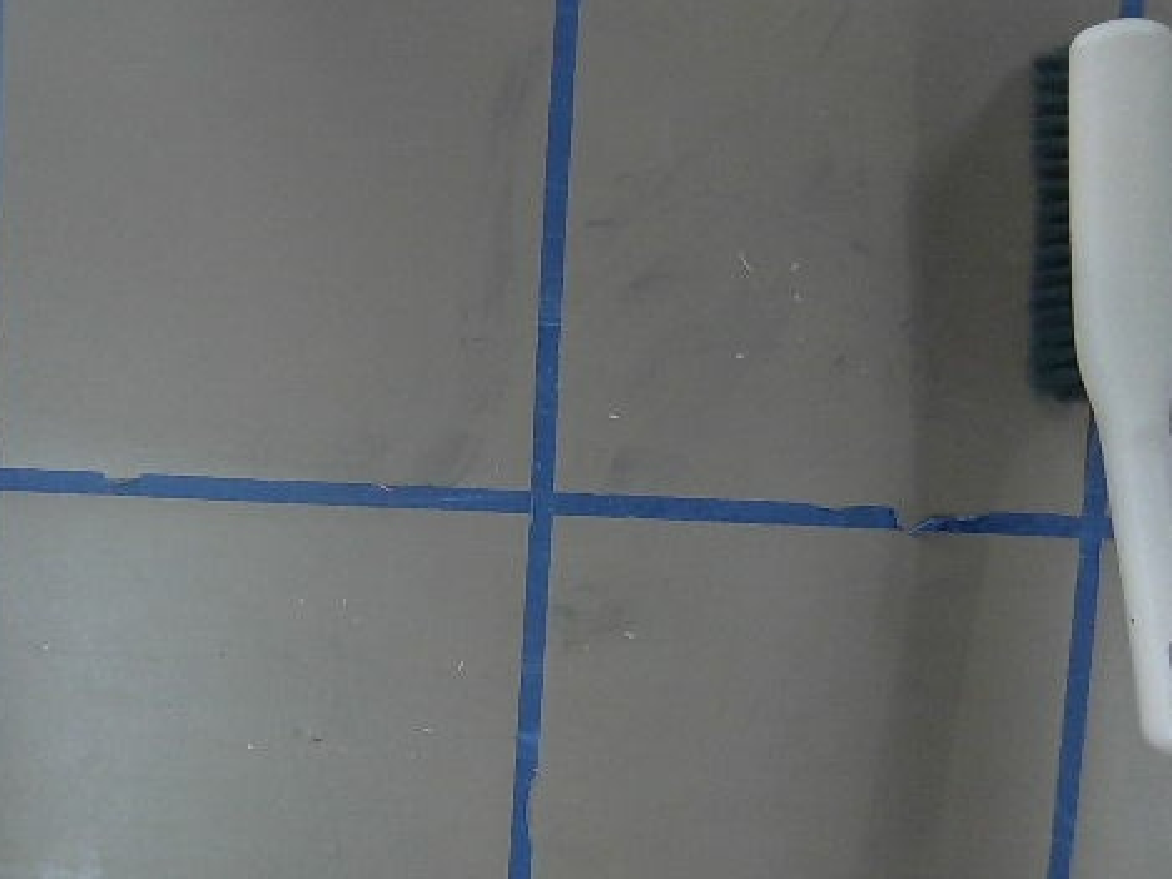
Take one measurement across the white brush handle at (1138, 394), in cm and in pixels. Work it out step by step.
Actual size ≈ 27.1 cm
Opposite edges: (1114, 23), (1161, 748)
Size in pixels = √((1161 − 1114)² + (748 − 23)²) = 727 px
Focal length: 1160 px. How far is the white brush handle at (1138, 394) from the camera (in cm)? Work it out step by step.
Distance from the camera = focal length × actual size / size in pixels = 1160 × 27.1 / 727 = 43.2 cm
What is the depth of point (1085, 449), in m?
0.495
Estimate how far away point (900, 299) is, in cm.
49.2
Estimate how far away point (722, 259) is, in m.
0.492
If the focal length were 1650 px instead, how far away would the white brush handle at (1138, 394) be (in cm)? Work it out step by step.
Distance from the camera = focal length × actual size / size in pixels = 1650 × 27.1 / 727 = 61.5 cm
